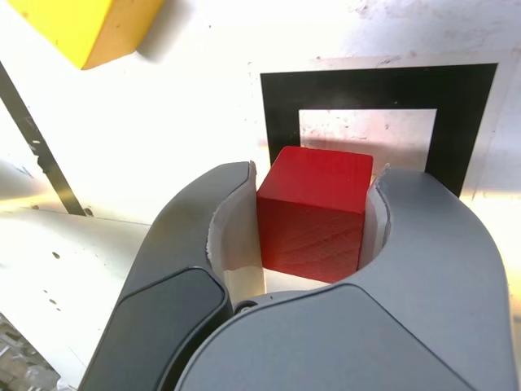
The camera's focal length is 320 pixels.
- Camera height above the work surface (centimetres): 15.1
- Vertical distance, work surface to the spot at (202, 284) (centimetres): 11.2
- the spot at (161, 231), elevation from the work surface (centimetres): 9.7
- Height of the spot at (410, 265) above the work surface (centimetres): 9.9
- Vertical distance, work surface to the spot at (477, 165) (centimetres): 0.0
